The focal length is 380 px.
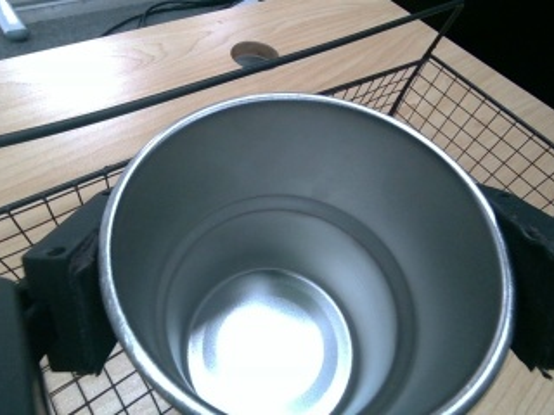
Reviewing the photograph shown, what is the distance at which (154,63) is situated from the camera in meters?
0.337

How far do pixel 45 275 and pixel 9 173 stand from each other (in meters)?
0.234

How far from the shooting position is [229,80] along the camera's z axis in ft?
0.502

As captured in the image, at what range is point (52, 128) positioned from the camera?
0.118 meters

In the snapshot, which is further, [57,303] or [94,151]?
[94,151]

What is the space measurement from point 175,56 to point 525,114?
1.189ft

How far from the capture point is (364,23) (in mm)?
447

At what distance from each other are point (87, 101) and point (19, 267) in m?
0.144

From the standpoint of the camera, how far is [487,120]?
0.377m

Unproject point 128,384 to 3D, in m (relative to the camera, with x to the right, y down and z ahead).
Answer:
(-0.074, 0.089, 0.187)

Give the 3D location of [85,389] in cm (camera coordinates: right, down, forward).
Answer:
(-9.3, 8.9, 18.2)

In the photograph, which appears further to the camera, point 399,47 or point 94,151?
point 399,47

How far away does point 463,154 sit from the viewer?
33.8 cm

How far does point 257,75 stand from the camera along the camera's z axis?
0.355 metres

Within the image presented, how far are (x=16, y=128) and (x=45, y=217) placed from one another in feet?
0.269

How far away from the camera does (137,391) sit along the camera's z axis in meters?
0.186

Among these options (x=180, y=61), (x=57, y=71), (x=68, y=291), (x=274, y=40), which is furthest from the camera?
(x=274, y=40)

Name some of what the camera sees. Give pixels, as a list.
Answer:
- stainless steel cup (303,260)
- basket (506,128)
